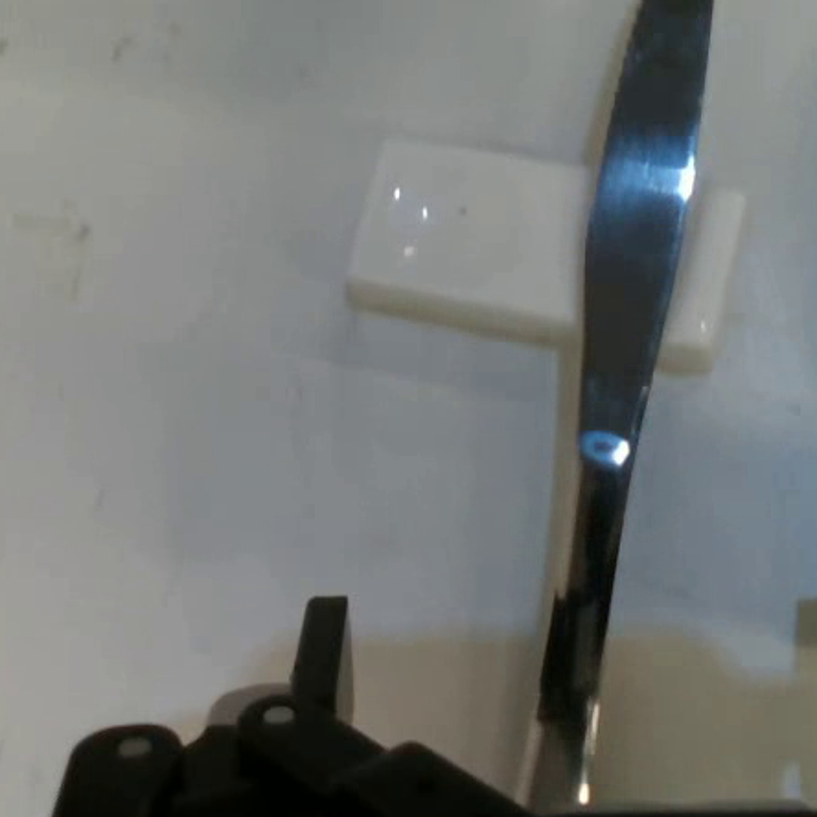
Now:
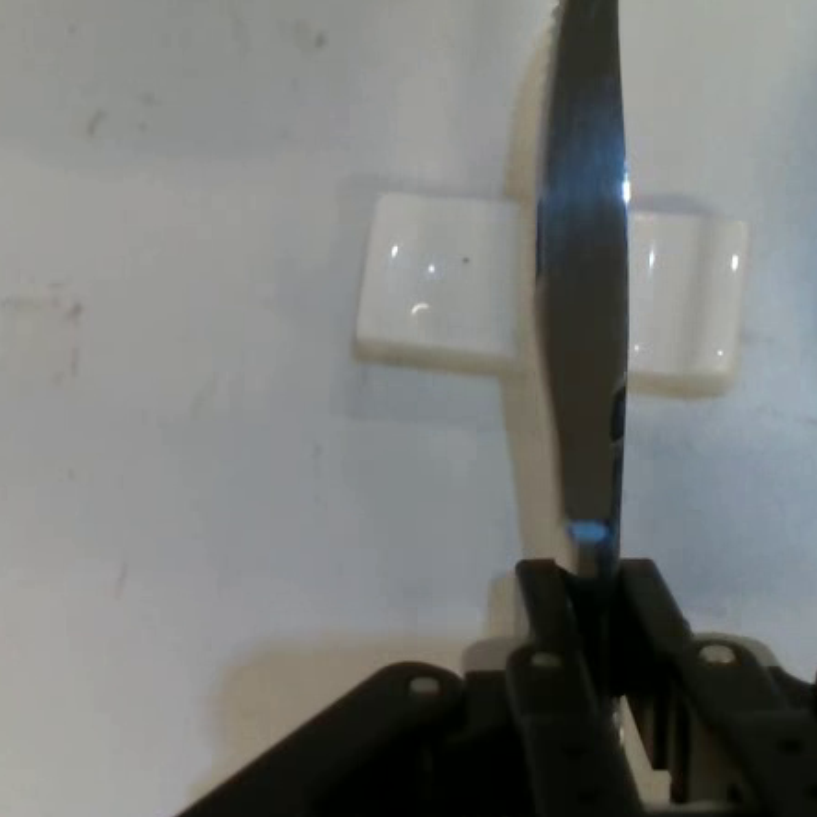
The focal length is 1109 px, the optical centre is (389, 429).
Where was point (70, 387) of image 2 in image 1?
[70, 306]
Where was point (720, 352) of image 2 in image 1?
[705, 327]
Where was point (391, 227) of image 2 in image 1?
[394, 171]
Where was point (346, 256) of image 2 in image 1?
[350, 201]
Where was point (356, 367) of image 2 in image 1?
[346, 310]
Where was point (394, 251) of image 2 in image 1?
[396, 195]
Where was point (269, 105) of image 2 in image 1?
[291, 46]
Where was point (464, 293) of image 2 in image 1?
[458, 244]
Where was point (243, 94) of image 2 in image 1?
[267, 33]
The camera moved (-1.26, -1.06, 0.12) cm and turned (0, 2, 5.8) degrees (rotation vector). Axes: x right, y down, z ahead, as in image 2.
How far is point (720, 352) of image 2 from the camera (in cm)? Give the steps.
In image 1: (705, 327)
Lens distortion: small
With the camera's turn undone = (705, 327) rotated by (0, -2, -5.8) degrees = (652, 299)
Shift in x = 652 - 720 = -68 px
Pixels from centre = 652 - 389 = 263 px
Depth = (focal length × move right - pixels from centre × move ahead) / shift = (1109 × (-1.26) - 263 × 0.12) / (-68) = (-1397.34 - 31.56) / (-68) = -1428.9 / (-68) = 21.0 cm
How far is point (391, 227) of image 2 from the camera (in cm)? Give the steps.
In image 1: (394, 171)
Lens distortion: small
With the camera's turn undone = (394, 171) rotated by (0, -2, -5.8) degrees = (329, 174)
Shift in x = 329 - 391 = -62 px
Pixels from centre = 329 - 389 = -60 px
Depth = (focal length × move right - pixels from centre × move ahead) / shift = (1109 × (-1.26) - (-60) × 0.12) / (-62) = (-1397.34 - (-7.2)) / (-62) = -1390.14 / (-62) = 22.4 cm
